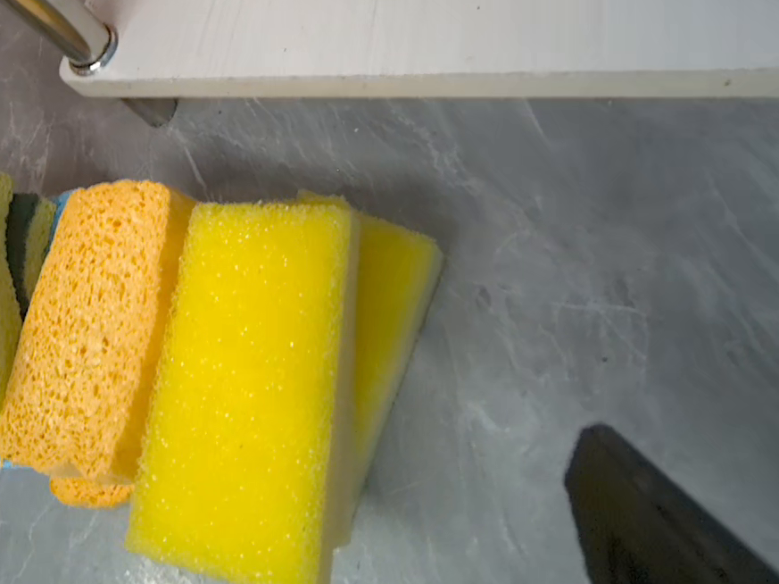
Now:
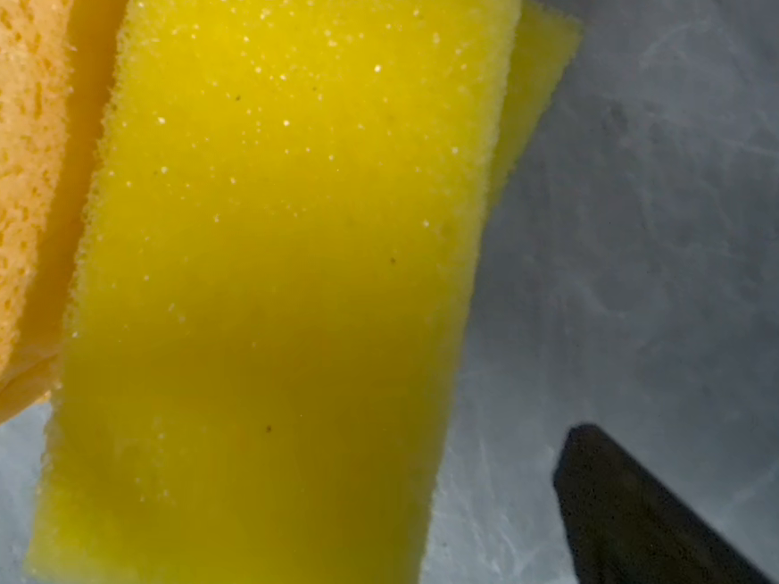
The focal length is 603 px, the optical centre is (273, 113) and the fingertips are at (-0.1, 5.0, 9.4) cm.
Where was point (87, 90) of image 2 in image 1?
[166, 288]
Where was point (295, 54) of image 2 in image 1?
[252, 258]
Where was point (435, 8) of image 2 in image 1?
[308, 229]
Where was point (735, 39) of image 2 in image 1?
[546, 239]
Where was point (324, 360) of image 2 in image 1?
[265, 403]
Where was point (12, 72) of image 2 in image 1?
[135, 284]
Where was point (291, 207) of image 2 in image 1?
[250, 330]
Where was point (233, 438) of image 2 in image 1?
[224, 454]
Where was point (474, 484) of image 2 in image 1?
[426, 572]
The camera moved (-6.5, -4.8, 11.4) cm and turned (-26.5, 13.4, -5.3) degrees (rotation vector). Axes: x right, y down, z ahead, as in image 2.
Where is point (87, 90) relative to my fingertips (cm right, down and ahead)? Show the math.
Match in image 1: (166, 288)
Lens distortion: small, but non-square pixels can throw off triangulation
Estimated depth ≈ 11.6 cm
Right of the camera = (x - centre x) × depth / focal length = (87 - 273) × 11.6 / 603 = -3.6 cm
Down from the camera = (y - centre y) × depth / focal length = (90 - 113) × 11.6 / 603 = -0.4 cm
From the fingertips = (right, down, depth) - fingertips = (-3.6, -0.4, 11.6) - (-0.1, 5.0, 9.4) = (-3.5, -5.4, 2.2) cm
Between the fingers? no
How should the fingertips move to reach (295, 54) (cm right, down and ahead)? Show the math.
Match in image 1: (252, 258)
Lens distortion: small
With the camera's turn undone = (252, 258) rotated by (26.5, -13.4, 5.3) degrees = (104, -36)
Shift in x = 104 - 295 = -191 px
Pixels from centre = 104 - 273 = -169 px
Depth = (focal length × move right - pixels from centre × move ahead) / shift = (603 × (-6.5) - (-169) × 11.4) / (-191) = (-3919.5 - (-1926.6)) / (-191) = -1992.9 / (-191) = 10.4 cm
Right of the camera = (x - centre x) × depth / focal length = (295 - 273) × 10.4 / 603 = 0.4 cm
Down from the camera = (y - centre y) × depth / focal length = (54 - 113) × 10.4 / 603 = -1.0 cm
From the fingertips = (right, down, depth) - fingertips = (0.4, -1.0, 10.4) - (-0.1, 5.0, 9.4) = (0.5, -6.0, 1.0) cm
Between the fingers? no
